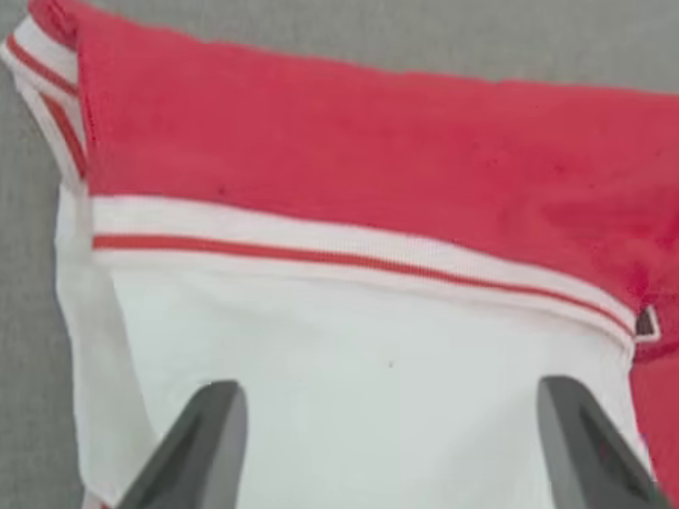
lens-to-point (439, 12) distance:
0.268 m
point (637, 204) z distance from camera:
0.251 m
depth to point (378, 322):
0.210 m
depth to point (511, 488):
0.212 m
point (378, 322) ↔ point (511, 488) distance:
0.062 m
